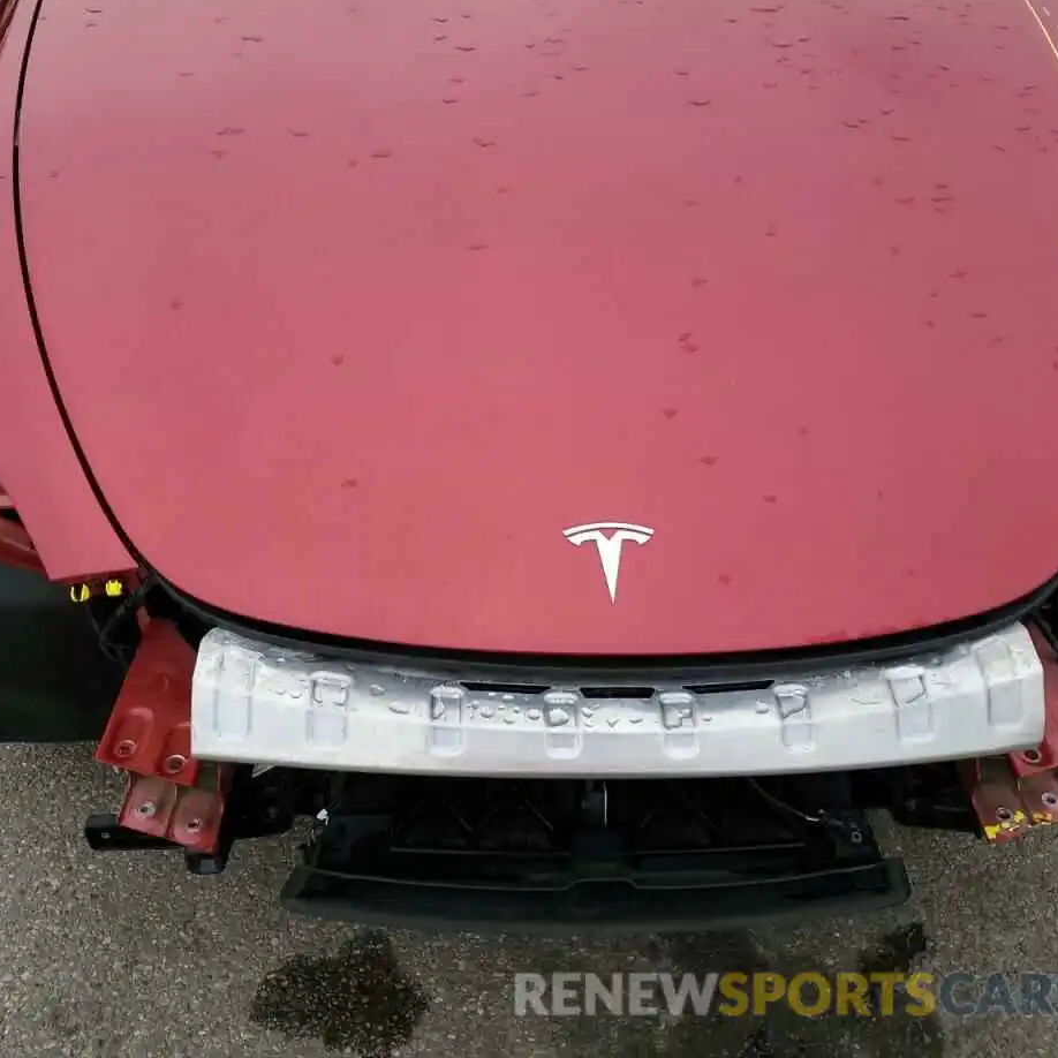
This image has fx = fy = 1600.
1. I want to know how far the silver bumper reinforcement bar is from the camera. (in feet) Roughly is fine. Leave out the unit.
6
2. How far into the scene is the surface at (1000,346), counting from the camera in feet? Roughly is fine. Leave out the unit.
7
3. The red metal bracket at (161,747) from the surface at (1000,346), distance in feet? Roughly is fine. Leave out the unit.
4
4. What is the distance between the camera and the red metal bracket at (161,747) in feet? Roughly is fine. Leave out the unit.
6
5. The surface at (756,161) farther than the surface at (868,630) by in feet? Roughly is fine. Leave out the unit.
1
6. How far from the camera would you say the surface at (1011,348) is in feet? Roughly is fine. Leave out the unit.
7
